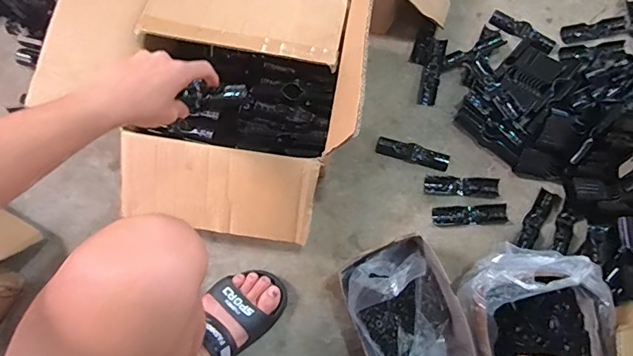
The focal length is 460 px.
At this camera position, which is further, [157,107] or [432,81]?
[432,81]

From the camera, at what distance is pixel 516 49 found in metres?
0.82

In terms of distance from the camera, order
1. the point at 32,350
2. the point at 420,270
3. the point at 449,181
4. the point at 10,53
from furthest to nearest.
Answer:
1. the point at 10,53
2. the point at 449,181
3. the point at 420,270
4. the point at 32,350

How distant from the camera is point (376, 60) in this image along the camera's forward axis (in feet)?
2.84

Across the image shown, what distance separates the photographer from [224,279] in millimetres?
758

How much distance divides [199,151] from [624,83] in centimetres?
75.5

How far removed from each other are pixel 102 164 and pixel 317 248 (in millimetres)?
416

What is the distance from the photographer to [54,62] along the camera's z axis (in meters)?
0.71

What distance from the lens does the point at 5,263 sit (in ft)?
2.44

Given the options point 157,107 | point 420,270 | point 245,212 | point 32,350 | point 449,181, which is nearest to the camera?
point 32,350

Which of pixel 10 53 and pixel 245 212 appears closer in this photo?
pixel 245 212

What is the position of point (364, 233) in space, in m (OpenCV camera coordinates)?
(0.085, 0.096, 0.794)

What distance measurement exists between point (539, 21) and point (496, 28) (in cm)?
8.9

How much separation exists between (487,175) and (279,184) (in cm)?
37.0

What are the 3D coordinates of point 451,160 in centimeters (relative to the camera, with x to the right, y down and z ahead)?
(24.2, -3.1, 80.5)

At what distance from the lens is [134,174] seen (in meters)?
0.71

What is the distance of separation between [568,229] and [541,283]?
0.18 meters

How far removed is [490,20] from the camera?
850mm

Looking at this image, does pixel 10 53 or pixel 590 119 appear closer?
pixel 590 119

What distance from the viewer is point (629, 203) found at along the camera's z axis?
2.380 ft

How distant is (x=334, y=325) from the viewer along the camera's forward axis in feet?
2.50

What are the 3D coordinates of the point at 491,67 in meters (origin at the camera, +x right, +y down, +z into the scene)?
(0.322, -0.204, 0.818)

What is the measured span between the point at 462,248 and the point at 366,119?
286 millimetres
